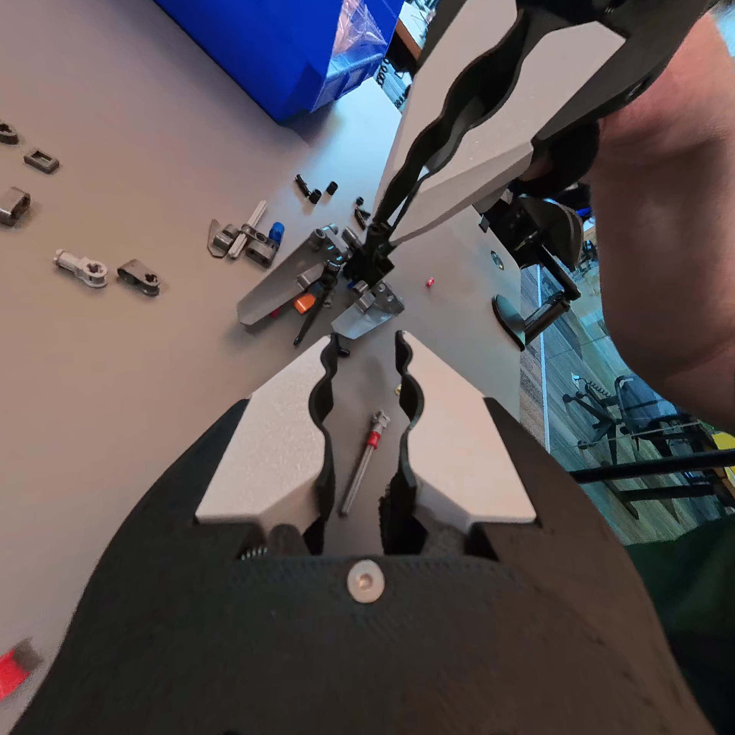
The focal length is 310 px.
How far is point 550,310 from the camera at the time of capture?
45.5 cm

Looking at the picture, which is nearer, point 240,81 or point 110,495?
point 110,495

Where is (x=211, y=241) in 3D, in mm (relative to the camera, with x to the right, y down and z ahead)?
(-85, -68, 167)

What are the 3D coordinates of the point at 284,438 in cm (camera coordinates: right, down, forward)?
(-2.2, 1.8, 8.0)

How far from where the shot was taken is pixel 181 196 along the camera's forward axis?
0.551 ft

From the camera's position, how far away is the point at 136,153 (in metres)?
0.161

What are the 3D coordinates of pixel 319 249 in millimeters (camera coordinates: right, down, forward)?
(-25, -62, 160)

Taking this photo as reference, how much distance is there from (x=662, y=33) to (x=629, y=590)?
6.61 inches

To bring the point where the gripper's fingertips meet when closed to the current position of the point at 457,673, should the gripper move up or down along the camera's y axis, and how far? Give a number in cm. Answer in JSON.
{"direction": "down", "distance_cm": 5.6}

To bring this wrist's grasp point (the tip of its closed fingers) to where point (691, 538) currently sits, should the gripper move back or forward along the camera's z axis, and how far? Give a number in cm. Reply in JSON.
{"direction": "forward", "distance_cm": 8.6}

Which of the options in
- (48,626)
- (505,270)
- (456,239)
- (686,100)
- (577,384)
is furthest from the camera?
(577,384)

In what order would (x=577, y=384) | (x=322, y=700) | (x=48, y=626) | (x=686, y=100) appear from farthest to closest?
(x=577, y=384) > (x=686, y=100) > (x=48, y=626) > (x=322, y=700)

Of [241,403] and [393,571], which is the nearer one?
[393,571]

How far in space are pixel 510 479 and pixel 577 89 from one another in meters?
0.140

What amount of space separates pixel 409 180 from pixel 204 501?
0.147 meters

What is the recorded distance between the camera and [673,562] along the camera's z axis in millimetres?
227

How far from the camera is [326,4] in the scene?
187 mm

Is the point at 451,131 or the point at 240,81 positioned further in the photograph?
the point at 240,81

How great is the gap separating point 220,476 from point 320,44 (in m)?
0.272

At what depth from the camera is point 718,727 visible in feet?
0.495

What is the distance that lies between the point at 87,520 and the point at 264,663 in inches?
3.79

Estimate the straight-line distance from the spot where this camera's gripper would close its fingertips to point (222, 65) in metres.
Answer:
0.249

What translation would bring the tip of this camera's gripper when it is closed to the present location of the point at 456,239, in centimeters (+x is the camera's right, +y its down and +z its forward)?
(11.6, -15.1, 25.2)

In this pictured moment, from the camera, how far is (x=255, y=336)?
163 mm

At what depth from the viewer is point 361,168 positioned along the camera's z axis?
314 mm

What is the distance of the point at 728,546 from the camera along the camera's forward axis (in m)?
0.210

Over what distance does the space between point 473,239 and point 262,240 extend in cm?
35.6
